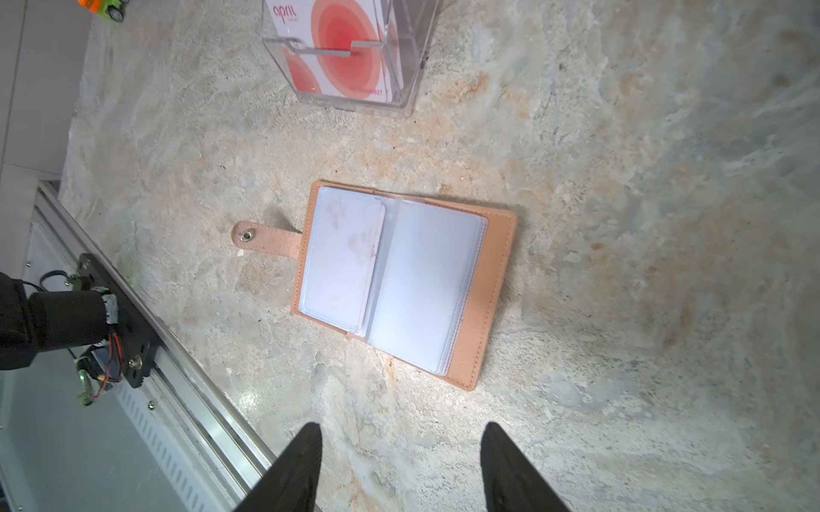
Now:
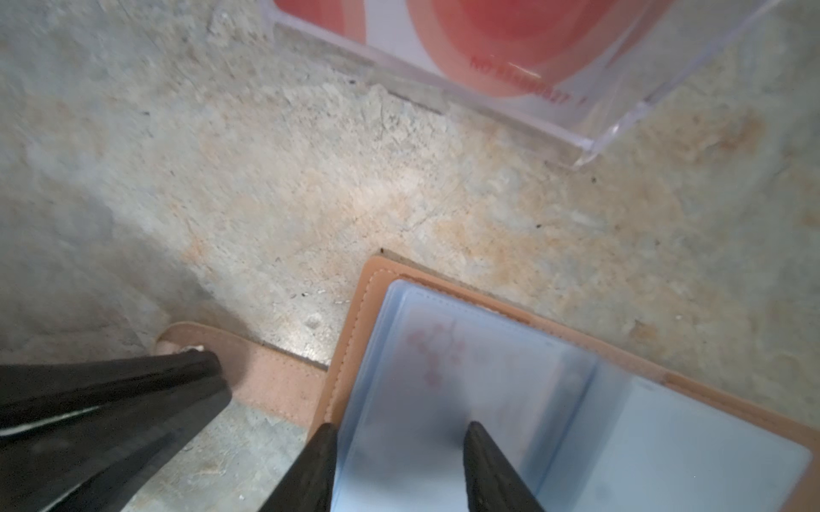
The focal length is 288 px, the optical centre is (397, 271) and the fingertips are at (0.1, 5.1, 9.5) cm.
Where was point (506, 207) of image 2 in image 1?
[380, 142]
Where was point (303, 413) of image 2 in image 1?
[296, 254]
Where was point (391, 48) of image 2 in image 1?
[328, 92]
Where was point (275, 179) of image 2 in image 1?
[301, 151]
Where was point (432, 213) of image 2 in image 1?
[353, 152]
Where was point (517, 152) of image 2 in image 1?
[383, 119]
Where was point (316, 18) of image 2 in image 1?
[306, 89]
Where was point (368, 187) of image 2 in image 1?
[331, 146]
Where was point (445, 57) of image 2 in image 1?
[343, 90]
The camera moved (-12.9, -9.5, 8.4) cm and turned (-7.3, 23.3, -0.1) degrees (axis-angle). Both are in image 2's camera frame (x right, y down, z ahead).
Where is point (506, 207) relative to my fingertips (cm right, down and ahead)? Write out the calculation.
Same point in image 1: (380, 142)
Lens distortion: small
With the camera's turn undone = (380, 142) rotated by (7.3, -23.3, 0.1) degrees = (246, 75)
Parallax in x = 246 - 506 = -260 px
Pixels from centre = 246 - 397 = -151 px
Depth = (focal length * move right - pixels from centre * move ahead) / parallax = (288 * (-12.9) - (-151) * 8.4) / (-260) = (-3715.2 - (-1268.4)) / (-260) = -2446.8 / (-260) = 9.4 cm
Right of the camera = (x - centre x) * depth / focal length = (506 - 397) * 9.4 / 288 = 3.6 cm
Down from the camera = (y - centre y) * depth / focal length = (207 - 271) * 9.4 / 288 = -2.1 cm
Offset = (right, down, depth) - fingertips = (3.6, -2.1, 9.4) - (0.1, 5.1, 9.5) = (3.5, -7.2, -0.1) cm
If I closed now, would that point be between the fingertips? no
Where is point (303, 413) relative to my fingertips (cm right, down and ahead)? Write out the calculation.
Same point in image 1: (296, 254)
Lens distortion: small
With the camera's turn undone = (296, 254) rotated by (7.3, -23.3, 0.1) degrees = (128, 205)
Parallax in y = 205 - 413 = -208 px
Pixels from centre = 205 - 271 = -66 px
Depth = (focal length * move down - pixels from centre * move ahead) / parallax = (288 * (-9.5) - (-66) * 8.4) / (-208) = (-2736 - (-554.4)) / (-208) = -2181.6 / (-208) = 10.5 cm
Right of the camera ~ -3.4 cm
Down from the camera ~ 4.8 cm
Offset = (right, down, depth) - fingertips = (-3.4, 4.8, 10.5) - (0.1, 5.1, 9.5) = (-3.5, -0.3, 1.0) cm
If I closed now, would that point be between the fingertips? maybe
